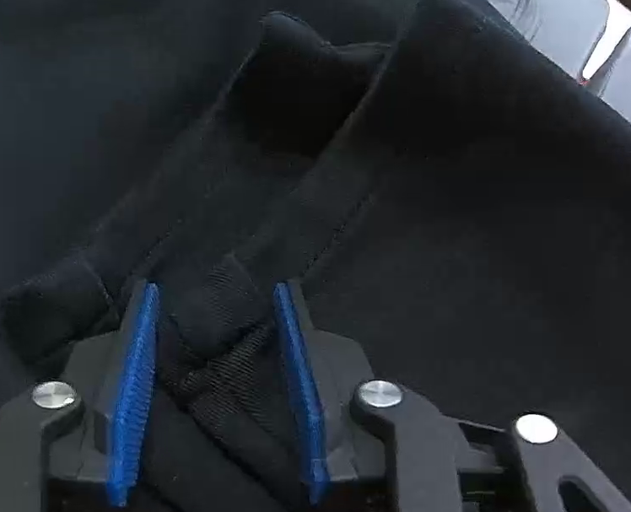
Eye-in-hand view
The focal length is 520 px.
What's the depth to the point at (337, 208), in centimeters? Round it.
Looks like 13cm.
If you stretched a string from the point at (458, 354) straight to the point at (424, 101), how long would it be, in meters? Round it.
Around 0.06m, point to point.
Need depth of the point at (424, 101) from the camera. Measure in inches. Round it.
Around 5in.
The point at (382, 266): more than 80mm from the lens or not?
Yes
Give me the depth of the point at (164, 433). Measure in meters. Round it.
I'd say 0.11m.
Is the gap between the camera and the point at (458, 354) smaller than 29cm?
Yes
